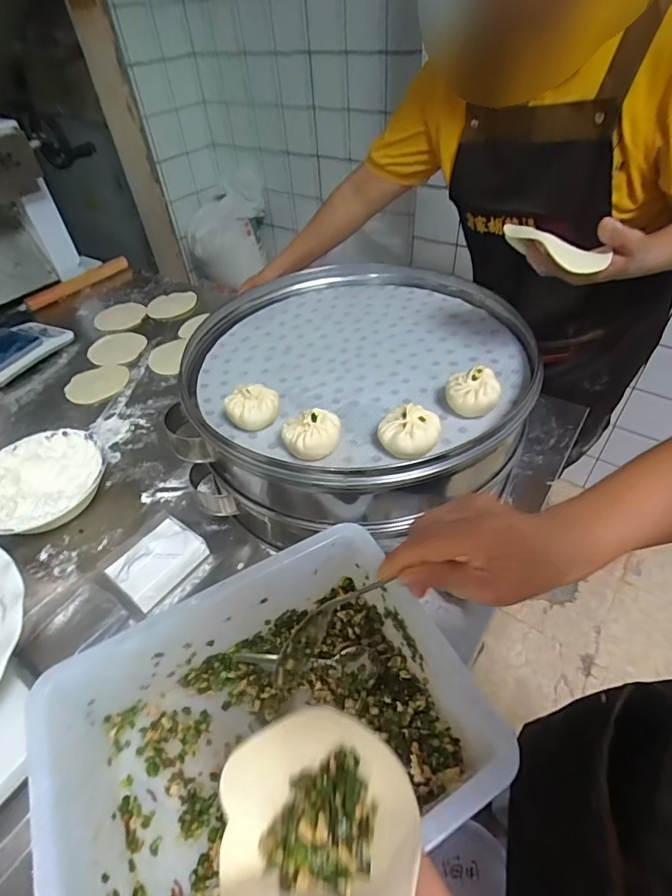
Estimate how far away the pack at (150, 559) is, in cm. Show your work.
Endpoints: (124, 593), (191, 530)
True size: about 12.5 cm
Apparent size = sqrt((191 - 124)^2 + (593 - 530)^2) = 92 px
Focal length: about 450 px
Distance from the camera = focal length * true size / apparent size = 450 * 12.5 / 92 = 61.1 cm
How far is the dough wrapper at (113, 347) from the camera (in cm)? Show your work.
Endpoints: (88, 350), (146, 347)
True size: about 13.2 cm
Apparent size = sqrt((146 - 88)^2 + (350 - 347)^2) = 58 px
Distance from the camera = focal length * true size / apparent size = 450 * 13.2 / 58 = 102.4 cm
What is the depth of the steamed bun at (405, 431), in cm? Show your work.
Endpoints: (376, 431), (441, 431)
True size: about 7.5 cm
Apparent size = 441 - 376 = 65 px
Distance from the camera = focal length * true size / apparent size = 450 * 7.5 / 65 = 51.9 cm
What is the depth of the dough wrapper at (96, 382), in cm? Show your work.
Endpoints: (64, 395), (129, 374)
True size: about 14.4 cm
Apparent size = sqrt((129 - 64)^2 + (395 - 374)^2) = 68 px
Distance from the camera = focal length * true size / apparent size = 450 * 14.4 / 68 = 95.3 cm
